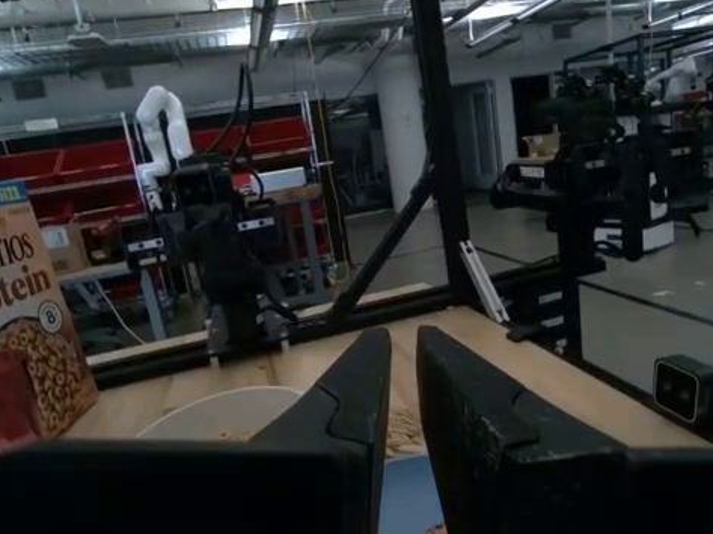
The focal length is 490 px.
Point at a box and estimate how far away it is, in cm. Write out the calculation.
Location: (64, 240)
Opposite edges: (60, 227), (71, 272)
Apparent size = √((71 - 60)² + (272 - 227)²) = 46 px
Actual size ≈ 25.5 cm
Depth = focal length · actual size / apparent size = 490 · 25.5 / 46 = 271.6 cm
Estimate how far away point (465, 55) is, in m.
5.665
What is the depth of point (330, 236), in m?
4.816
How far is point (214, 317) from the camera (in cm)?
77.9
